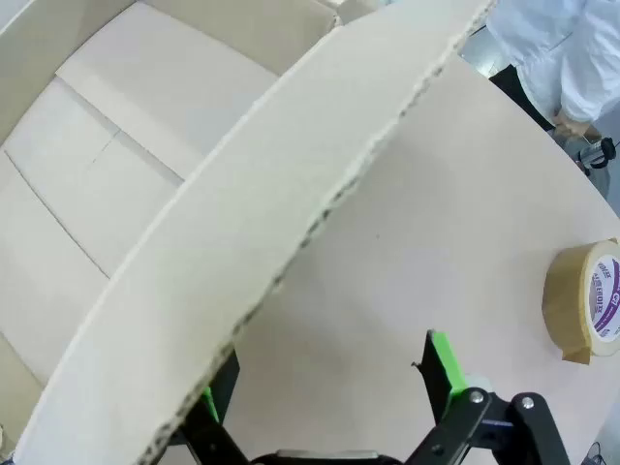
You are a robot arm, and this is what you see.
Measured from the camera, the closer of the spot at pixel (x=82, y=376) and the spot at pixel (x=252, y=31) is the spot at pixel (x=82, y=376).
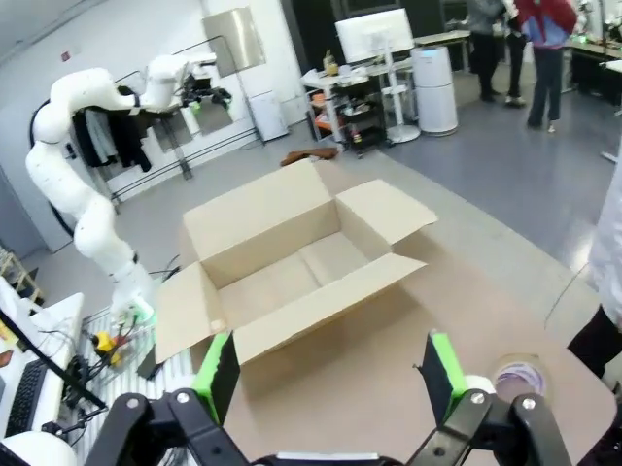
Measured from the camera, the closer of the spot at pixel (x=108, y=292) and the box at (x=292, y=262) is the box at (x=292, y=262).
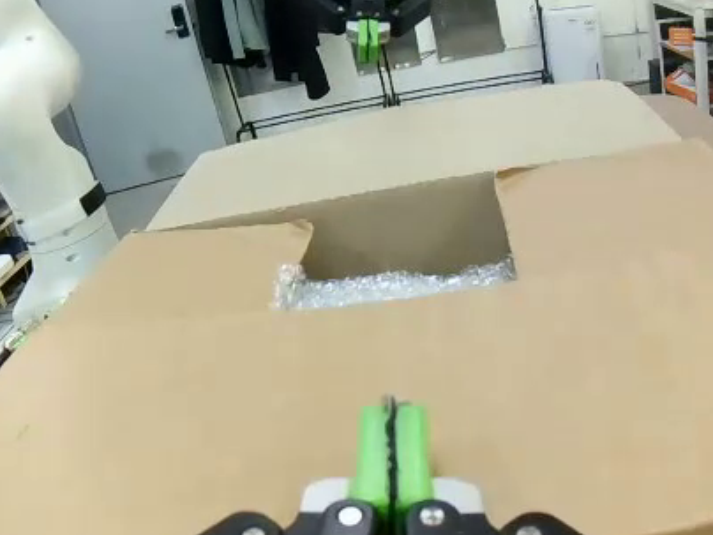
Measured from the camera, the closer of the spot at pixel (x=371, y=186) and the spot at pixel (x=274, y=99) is the spot at pixel (x=371, y=186).
